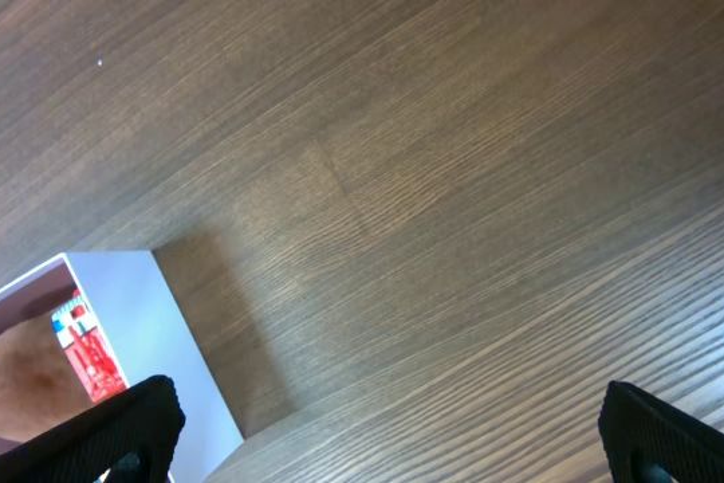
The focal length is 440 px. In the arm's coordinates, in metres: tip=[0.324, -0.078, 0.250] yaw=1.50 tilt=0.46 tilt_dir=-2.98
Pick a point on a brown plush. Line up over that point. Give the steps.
Brown plush: at (24, 393)
Where the gripper would land: (426, 288)
Gap right in the picture ~ -0.295 m
Gap up in the picture ~ -0.076 m
Picture right, in the arm's axes = (cos(yaw), sin(yaw)) = (cos(1.50), sin(1.50)) = (0.071, 0.997)
Picture up, in the arm's axes = (-sin(yaw), cos(yaw)) = (-0.997, 0.071)
Move = gap right * picture right + gap up * picture up = -0.295 * (0.071, 0.997) + (-0.076) * (-0.997, 0.071) = (0.055, -0.300) m
Goal = tip + move = (0.324, -0.078) + (0.055, -0.300) = (0.379, -0.378) m
Distance to move = sqrt(0.055**2 + (-0.300)**2) = 0.305 m
Lined up already (within 0.02 m)? 0.305 >= 0.02, so no
